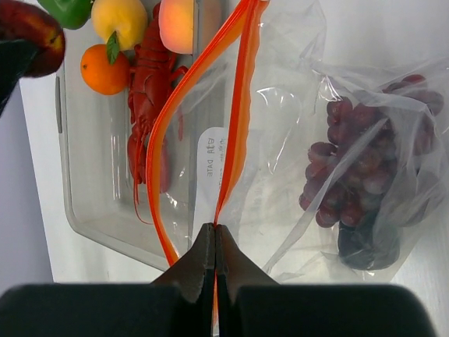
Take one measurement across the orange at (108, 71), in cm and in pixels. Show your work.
Real span ≈ 7.5 cm
Edge pixels: (81, 59), (128, 80)
Apparent span = √((128 - 81)² + (80 - 59)²) = 51 px
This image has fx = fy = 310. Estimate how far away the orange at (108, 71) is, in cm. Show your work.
Distance from the camera = focal length × real span / apparent span = 310 × 7.5 / 51 = 45.6 cm
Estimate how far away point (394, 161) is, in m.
0.289
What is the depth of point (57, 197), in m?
0.738
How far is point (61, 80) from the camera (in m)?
0.488
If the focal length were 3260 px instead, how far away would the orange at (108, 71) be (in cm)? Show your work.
Distance from the camera = focal length × real span / apparent span = 3260 × 7.5 / 51 = 479.4 cm
